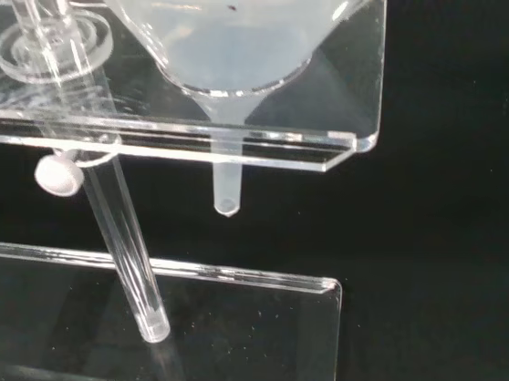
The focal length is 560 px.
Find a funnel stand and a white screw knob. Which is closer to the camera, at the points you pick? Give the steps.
Funnel stand: at (292, 347), depth ≈ 30.0 cm
White screw knob: at (59, 173), depth ≈ 17.7 cm
Compare the depths: 17.7 < 30.0
Answer: white screw knob
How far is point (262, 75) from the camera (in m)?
0.142
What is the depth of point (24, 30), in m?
0.169
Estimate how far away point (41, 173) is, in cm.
17.6
